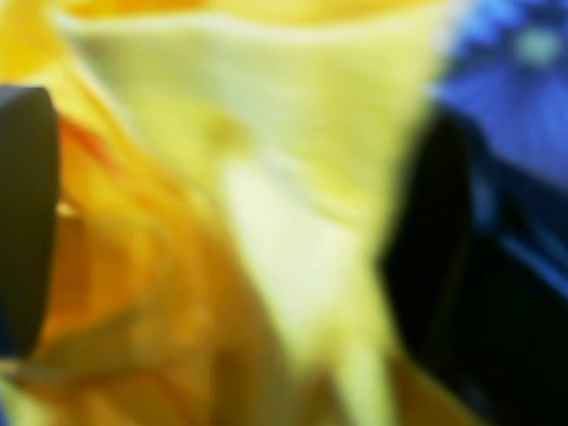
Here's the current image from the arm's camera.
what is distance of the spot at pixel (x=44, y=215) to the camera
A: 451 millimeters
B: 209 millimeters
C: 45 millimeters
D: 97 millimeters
D
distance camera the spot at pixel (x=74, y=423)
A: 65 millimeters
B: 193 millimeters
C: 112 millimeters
C
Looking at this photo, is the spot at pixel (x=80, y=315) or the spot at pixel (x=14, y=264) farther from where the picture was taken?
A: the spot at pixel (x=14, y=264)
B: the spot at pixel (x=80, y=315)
B
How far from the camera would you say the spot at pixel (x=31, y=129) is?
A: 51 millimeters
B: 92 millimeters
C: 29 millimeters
B
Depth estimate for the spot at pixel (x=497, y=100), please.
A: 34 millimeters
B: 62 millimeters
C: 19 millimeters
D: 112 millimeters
D
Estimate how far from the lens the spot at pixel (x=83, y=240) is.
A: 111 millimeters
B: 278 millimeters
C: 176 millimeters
A
